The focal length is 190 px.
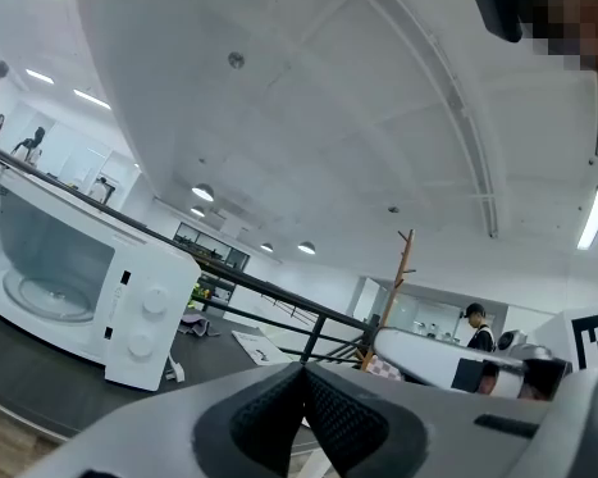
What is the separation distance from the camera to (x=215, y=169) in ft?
14.904

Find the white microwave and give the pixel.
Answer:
(83, 287)

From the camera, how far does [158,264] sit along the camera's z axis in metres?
0.252

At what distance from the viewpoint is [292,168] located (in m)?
3.960

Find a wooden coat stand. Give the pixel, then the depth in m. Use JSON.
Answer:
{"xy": [396, 287], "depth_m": 1.086}

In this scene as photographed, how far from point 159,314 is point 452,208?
14.033 ft

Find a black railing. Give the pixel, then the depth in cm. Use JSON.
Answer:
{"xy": [263, 288], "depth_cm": 116.5}

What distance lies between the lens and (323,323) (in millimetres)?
1422

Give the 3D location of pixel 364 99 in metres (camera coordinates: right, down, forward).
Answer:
(0.841, -1.871, 2.279)

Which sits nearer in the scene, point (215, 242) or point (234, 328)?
point (234, 328)

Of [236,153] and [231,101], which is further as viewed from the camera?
[236,153]

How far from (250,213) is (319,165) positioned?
3.061m

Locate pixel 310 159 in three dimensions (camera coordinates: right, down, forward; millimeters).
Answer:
(215, -1515, 3623)

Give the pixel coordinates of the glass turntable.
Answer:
[44, 296]

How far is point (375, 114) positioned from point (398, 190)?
1.530m

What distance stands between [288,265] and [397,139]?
5.158 m

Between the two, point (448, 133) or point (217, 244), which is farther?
point (217, 244)

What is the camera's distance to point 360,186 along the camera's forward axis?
3764 millimetres

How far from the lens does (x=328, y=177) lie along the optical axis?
388.9 centimetres

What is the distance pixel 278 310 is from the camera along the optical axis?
253.15 inches

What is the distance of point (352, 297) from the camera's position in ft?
16.341
